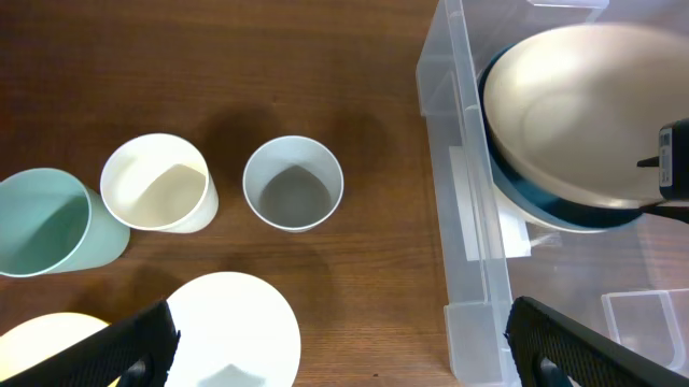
**Tell me which way, left or right, the TCP should go for the whitish cup at pixel (158, 194). Reply in plain English.**
The answer is left.

**Let me know the depth of the white plate at pixel (587, 85). No need to be exact. Reply in plain English.**
14 inches from the camera.

**Work out how far left or right the green cup at pixel (62, 235) is from the claw. No need to be exact. Reply in plain English.**
Best guess: 10 inches left.

**Give the horizontal offset in the image from the fingertips to the white plate at pixel (587, 85). No need to be exact. Reply in plain English.**
It's 9 inches right.

**which way in the cam pic up or down so the jaws face the white plate at pixel (587, 85)
Reply in plain English.**
Up in the wrist-cam view.

**How far past the fingertips, in the pointing direction, is the green cup at pixel (62, 235)? No need to be exact. Reply in plain English.**
7 inches from the fingertips.

